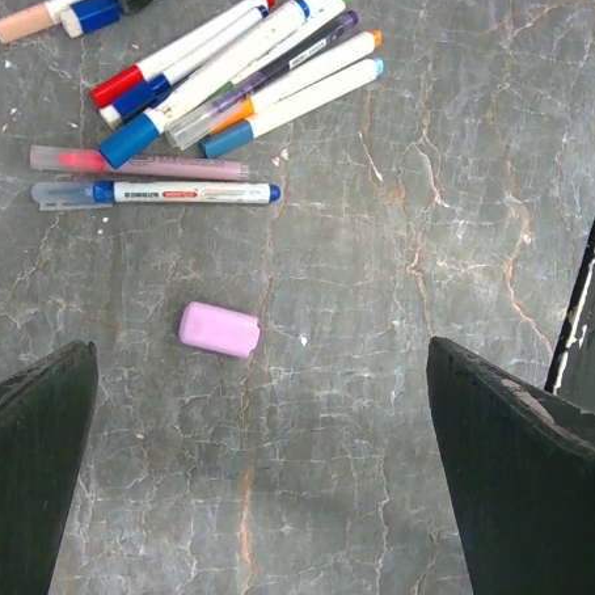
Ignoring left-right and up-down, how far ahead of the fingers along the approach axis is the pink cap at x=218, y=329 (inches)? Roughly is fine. 4
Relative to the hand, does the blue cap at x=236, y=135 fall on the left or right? left
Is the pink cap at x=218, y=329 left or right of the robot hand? left
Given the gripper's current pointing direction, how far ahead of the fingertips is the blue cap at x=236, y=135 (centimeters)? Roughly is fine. 19
